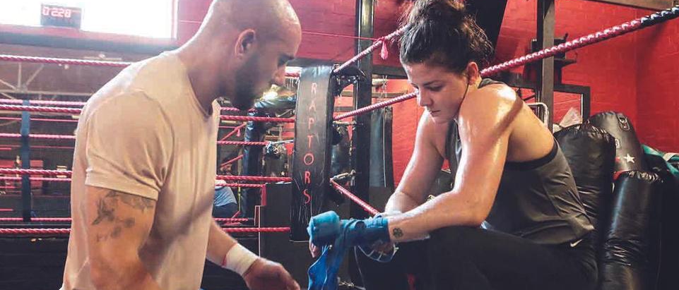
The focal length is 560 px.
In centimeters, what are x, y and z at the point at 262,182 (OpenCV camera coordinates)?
(-56, 28, 421)

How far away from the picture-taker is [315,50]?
508 cm

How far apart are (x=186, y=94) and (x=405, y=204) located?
0.82 m

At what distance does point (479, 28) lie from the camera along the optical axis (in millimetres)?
1542

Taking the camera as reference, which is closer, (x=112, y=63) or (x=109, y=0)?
(x=112, y=63)

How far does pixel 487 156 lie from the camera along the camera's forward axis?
1.28 meters

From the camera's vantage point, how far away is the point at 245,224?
4716 mm

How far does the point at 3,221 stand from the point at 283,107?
8.57 feet

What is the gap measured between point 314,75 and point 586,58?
355 cm

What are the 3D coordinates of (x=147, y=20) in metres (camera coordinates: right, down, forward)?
(-1.78, -1.16, 5.44)

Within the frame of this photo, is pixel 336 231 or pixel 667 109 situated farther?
pixel 667 109

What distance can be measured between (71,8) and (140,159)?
4382 millimetres

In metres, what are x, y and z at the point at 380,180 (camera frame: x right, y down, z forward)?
(0.36, 0.31, 4.88)

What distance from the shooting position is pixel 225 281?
3891mm

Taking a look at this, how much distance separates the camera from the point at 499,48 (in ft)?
17.9

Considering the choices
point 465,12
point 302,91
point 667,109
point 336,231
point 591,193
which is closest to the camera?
point 336,231

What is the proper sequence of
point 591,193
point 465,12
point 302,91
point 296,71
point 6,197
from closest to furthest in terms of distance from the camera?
point 465,12
point 591,193
point 302,91
point 296,71
point 6,197

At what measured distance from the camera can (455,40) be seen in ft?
4.59

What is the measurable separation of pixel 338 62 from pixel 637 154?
265cm

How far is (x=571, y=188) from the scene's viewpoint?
1.43 m

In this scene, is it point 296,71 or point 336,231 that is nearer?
point 336,231

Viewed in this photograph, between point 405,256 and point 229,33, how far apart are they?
0.71 meters

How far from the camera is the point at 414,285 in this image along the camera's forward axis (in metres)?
2.30
